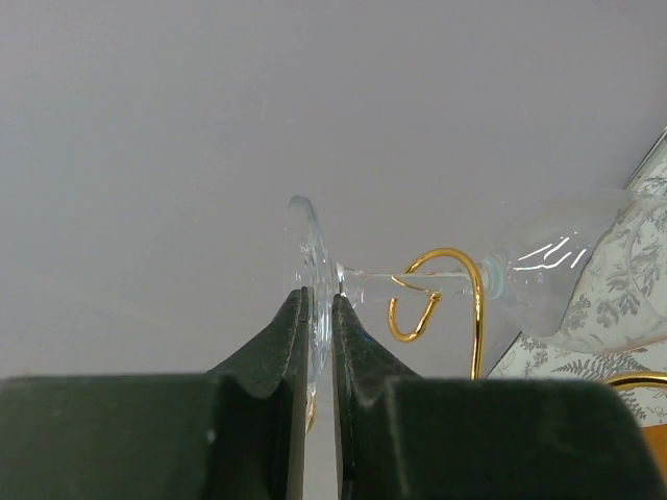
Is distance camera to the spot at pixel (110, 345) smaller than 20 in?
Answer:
yes
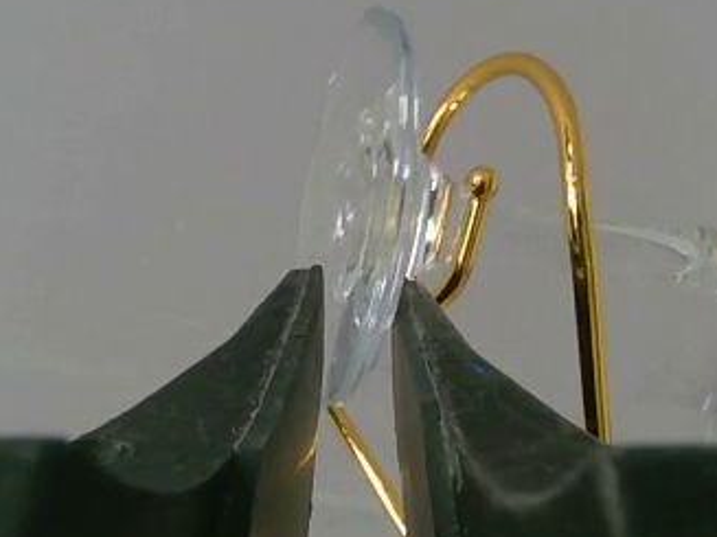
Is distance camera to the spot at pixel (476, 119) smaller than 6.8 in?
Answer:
no
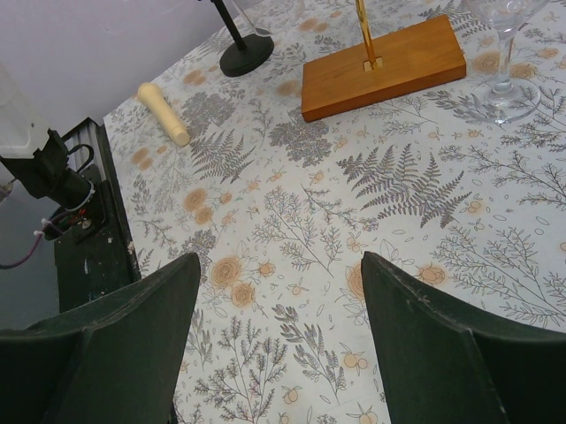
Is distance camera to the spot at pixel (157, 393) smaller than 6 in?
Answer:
yes
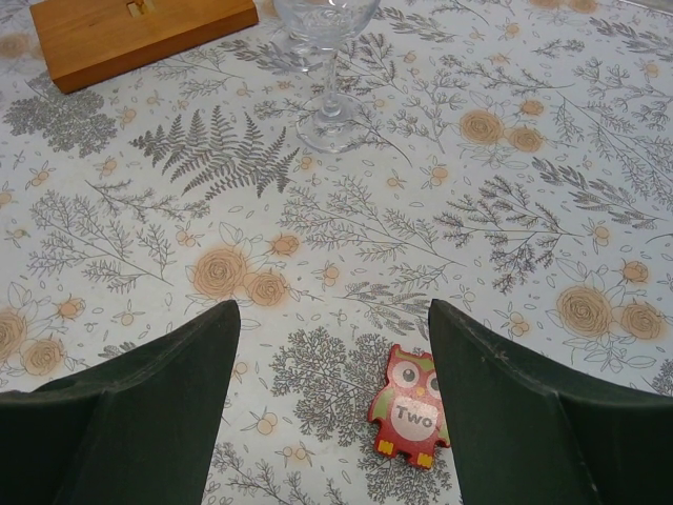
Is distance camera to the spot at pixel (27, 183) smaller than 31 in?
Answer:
yes
